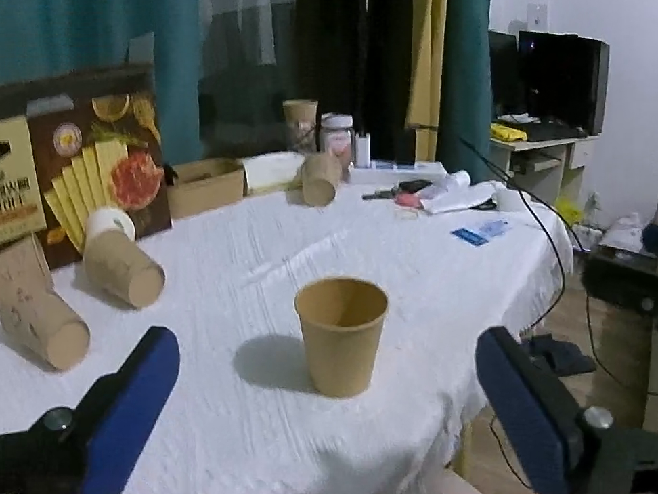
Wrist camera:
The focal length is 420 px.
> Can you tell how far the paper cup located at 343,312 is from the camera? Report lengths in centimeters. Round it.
around 33 centimeters
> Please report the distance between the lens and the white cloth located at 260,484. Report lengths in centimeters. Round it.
around 23 centimeters
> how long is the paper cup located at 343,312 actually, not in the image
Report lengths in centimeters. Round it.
around 9 centimeters
